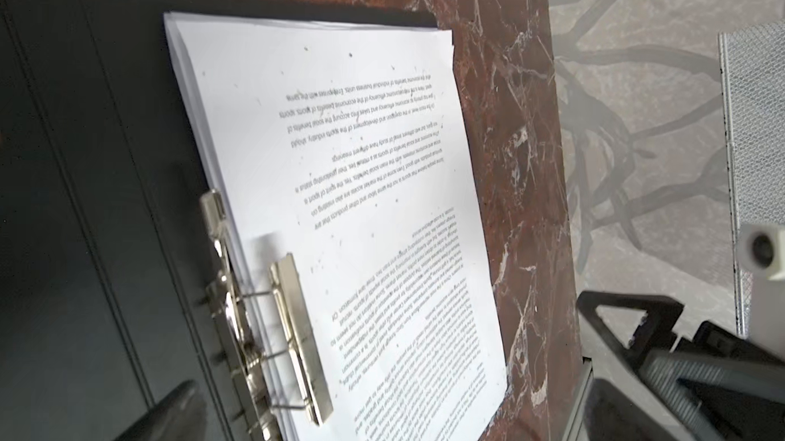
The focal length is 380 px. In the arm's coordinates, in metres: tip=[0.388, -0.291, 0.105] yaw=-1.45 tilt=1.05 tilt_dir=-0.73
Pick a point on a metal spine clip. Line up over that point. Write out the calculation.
Metal spine clip: pixel (226, 298)
Going straight down, the gripper lands at: (206, 345)
Gap right in the picture ~ 0.006 m
Gap up in the picture ~ 0.016 m
Picture right, in the arm's axes = (cos(yaw), sin(yaw)) = (cos(-1.45), sin(-1.45)) = (0.121, -0.993)
Picture up, in the arm's axes = (-sin(yaw), cos(yaw)) = (0.993, 0.121)
Move = gap right * picture right + gap up * picture up = 0.006 * (0.121, -0.993) + 0.016 * (0.993, 0.121) = (0.017, -0.004) m
New position = tip + move = (0.388, -0.291) + (0.017, -0.004) = (0.405, -0.295) m
Distance to move = sqrt(0.017**2 + (-0.004)**2) = 0.017 m
Already lined up (within 0.02 m)? 0.017 < 0.02, so yes
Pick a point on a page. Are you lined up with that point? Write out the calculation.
Page: pixel (333, 117)
Going straight down, the gripper lands at: (206, 345)
Gap right in the picture ~ 0.062 m
Gap up in the picture ~ 0.099 m
Picture right, in the arm's axes = (cos(yaw), sin(yaw)) = (cos(-1.45), sin(-1.45)) = (0.121, -0.993)
Picture up, in the arm's axes = (-sin(yaw), cos(yaw)) = (0.993, 0.121)
Move = gap right * picture right + gap up * picture up = 0.062 * (0.121, -0.993) + 0.099 * (0.993, 0.121) = (0.106, -0.050) m
New position = tip + move = (0.388, -0.291) + (0.106, -0.050) = (0.494, -0.341) m
Distance to move = sqrt(0.106**2 + (-0.050)**2) = 0.117 m
Lined up (within 0.02 m)? 0.117 >= 0.02, so no
